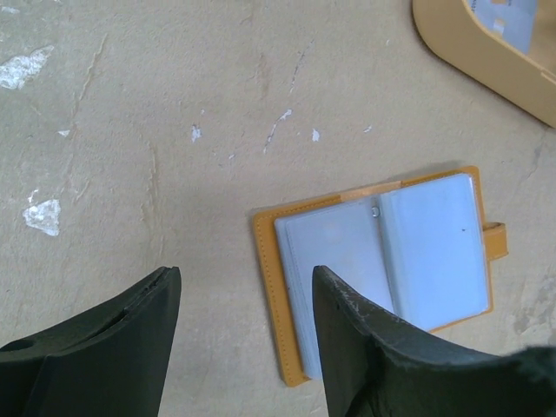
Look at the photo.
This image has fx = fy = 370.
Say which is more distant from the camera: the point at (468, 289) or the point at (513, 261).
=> point at (513, 261)
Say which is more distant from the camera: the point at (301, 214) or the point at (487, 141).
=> point at (487, 141)
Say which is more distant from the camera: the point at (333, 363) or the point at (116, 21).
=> point at (116, 21)
